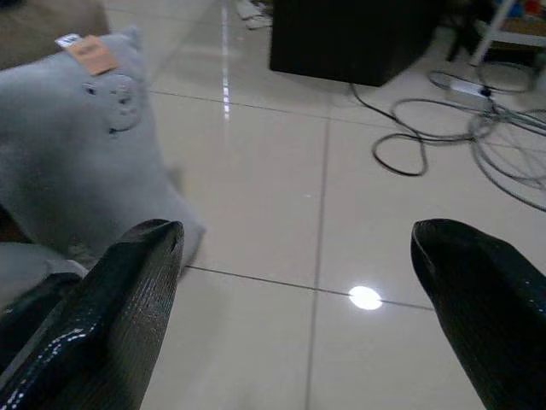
**Question:** Please tell me the depth of the pillow @ x=86, y=163 as seen from the camera.
**Answer:** about 43.1 centimeters

**Question:** Please compute the straight-line distance between the pillow @ x=86, y=163 and the surface at x=20, y=32.
**Answer:** about 20.3 centimeters

**Question:** Please tell me the depth of the surface at x=50, y=119 as seen from the camera.
**Answer:** about 39.2 centimeters

